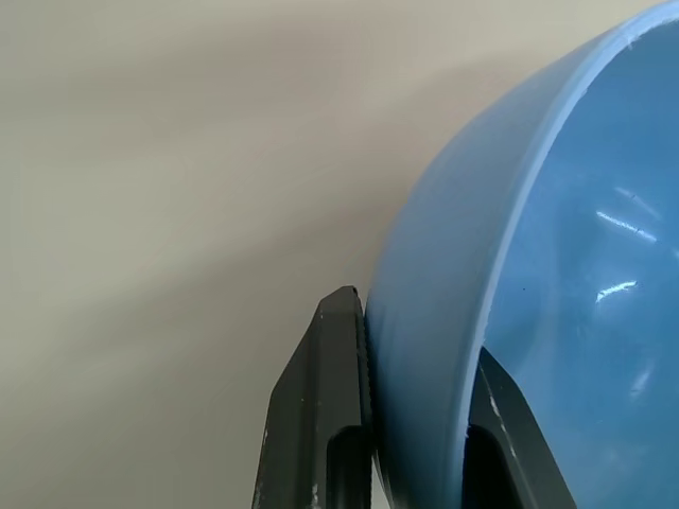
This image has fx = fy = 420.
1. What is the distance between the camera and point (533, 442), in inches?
2.4
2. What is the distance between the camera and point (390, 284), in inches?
2.9
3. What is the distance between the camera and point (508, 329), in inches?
5.3
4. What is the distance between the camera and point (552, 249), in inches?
5.4
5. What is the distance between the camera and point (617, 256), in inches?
5.6
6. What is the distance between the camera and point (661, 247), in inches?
5.6
